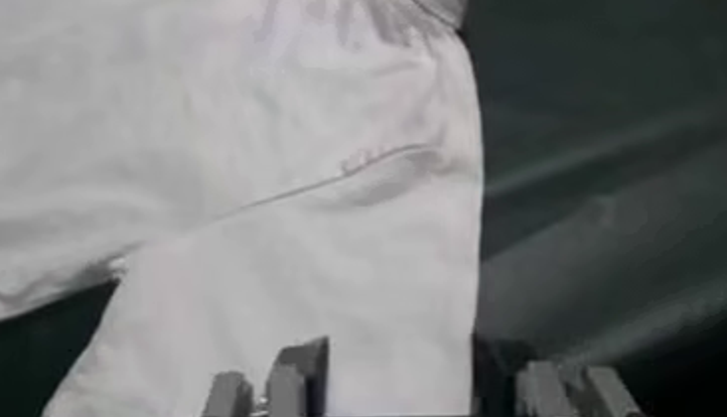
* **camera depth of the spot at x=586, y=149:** 28.6 centimetres.
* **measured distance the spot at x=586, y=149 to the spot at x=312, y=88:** 14.2 centimetres.
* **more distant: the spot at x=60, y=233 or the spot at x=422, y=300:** The spot at x=60, y=233.
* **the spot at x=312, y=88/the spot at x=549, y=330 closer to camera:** The spot at x=549, y=330.
